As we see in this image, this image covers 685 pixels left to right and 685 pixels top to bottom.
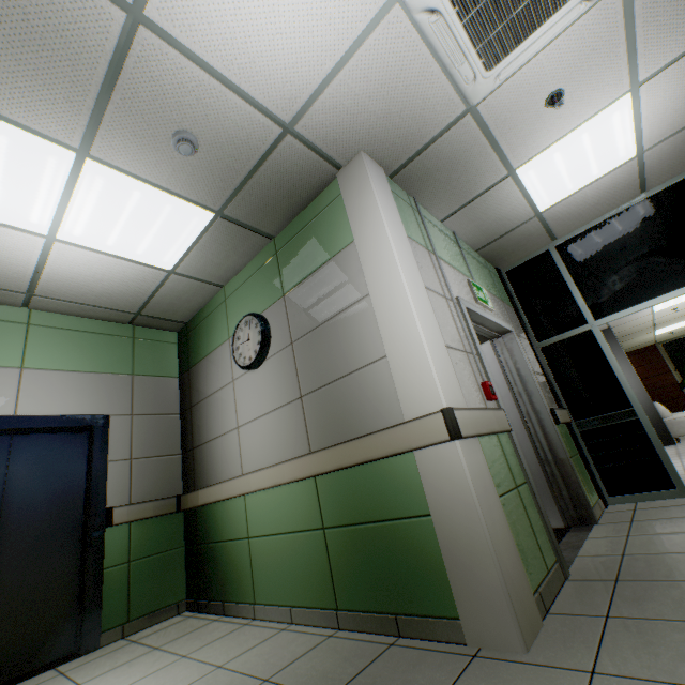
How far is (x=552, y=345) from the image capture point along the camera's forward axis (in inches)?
181

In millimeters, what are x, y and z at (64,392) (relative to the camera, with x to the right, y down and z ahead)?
(-2946, 528, 3633)

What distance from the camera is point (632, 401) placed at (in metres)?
3.95

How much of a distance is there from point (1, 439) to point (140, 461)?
121cm

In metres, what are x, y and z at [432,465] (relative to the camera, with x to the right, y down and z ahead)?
(0.53, 0.71, 2.00)

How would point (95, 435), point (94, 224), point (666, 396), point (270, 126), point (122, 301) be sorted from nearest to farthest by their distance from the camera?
point (270, 126), point (94, 224), point (95, 435), point (122, 301), point (666, 396)

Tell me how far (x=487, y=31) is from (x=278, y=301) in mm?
2453

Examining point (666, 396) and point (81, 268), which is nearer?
point (81, 268)

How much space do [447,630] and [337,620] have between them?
83 centimetres

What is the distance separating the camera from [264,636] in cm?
246

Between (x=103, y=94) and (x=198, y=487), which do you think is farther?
(x=198, y=487)

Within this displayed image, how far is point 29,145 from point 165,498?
3.45 metres

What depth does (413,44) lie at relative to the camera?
2.16 m

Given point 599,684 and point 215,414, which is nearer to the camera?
point 599,684

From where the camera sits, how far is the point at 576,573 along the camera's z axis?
91.1 inches

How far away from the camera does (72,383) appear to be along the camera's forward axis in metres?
3.71

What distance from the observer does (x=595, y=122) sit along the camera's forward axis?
9.91ft

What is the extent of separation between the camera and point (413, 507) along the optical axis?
2.06m

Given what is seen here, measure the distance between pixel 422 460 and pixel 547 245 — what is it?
418 cm

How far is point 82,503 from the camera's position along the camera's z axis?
3.46m

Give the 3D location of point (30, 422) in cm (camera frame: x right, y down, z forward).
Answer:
(-302, 77, 332)

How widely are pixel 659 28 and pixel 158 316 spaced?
5.30 meters

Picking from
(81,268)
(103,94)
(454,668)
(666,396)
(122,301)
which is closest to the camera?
(454,668)
